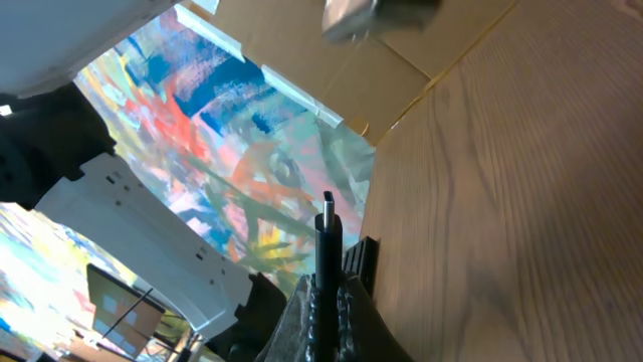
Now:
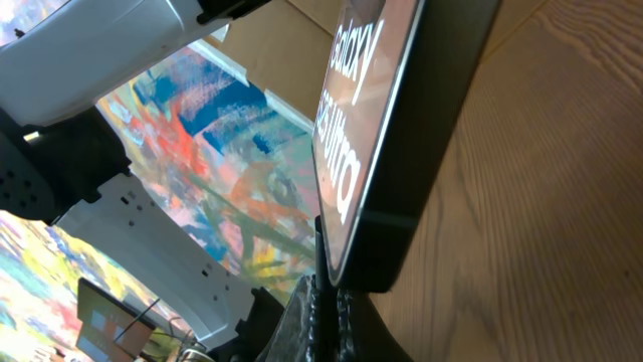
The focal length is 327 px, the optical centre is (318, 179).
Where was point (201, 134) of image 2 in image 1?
[198, 115]
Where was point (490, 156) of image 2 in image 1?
[506, 126]
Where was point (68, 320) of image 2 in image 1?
[83, 303]
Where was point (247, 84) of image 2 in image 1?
[243, 60]
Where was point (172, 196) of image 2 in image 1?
[173, 180]
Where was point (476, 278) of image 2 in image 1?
[493, 261]
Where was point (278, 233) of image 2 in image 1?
[283, 215]
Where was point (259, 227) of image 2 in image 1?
[263, 209]
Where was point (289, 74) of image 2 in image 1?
[287, 47]
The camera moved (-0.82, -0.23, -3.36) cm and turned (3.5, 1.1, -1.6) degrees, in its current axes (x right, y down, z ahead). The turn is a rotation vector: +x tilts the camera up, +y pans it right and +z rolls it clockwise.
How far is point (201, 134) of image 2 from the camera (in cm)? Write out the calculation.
Match in image 1: (198, 115)
Lens distortion: small
With the camera's turn undone = (198, 115) rotated by (-3.5, -1.1, 1.6) degrees = (194, 132)
Disparity in x = 194 - 201 = -7 px, too small to triangulate
Depth: about 98.0 cm
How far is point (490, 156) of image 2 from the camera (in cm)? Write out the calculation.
Match in image 1: (506, 126)
Lens distortion: small
With the camera's turn undone = (506, 126) rotated by (-3.5, -1.1, 1.6) degrees = (497, 152)
Disparity in x = 497 - 490 = 7 px, too small to triangulate
Depth: about 43.3 cm
